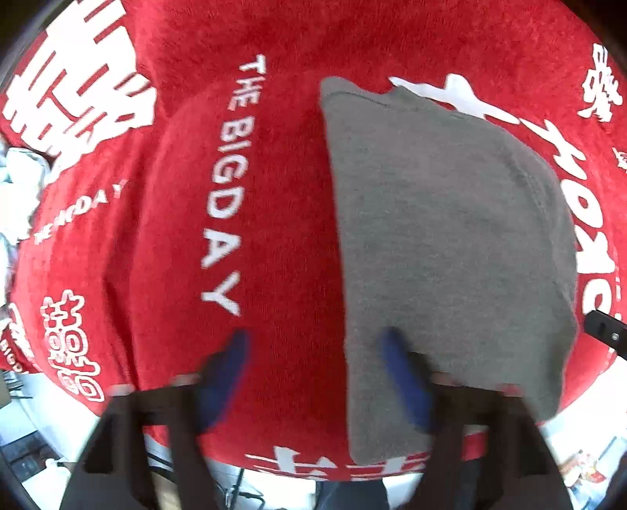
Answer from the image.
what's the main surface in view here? red plush fabric with white lettering
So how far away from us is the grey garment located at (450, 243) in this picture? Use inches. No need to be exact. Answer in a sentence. The camera sees the grey garment located at (450, 243) at a depth of 5 inches.
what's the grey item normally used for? wearing, it looks like clothing
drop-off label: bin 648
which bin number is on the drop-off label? The drop-off label says bin 648.
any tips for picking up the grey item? pinch an edge and lift gently, without grabbing the red fabric underneath
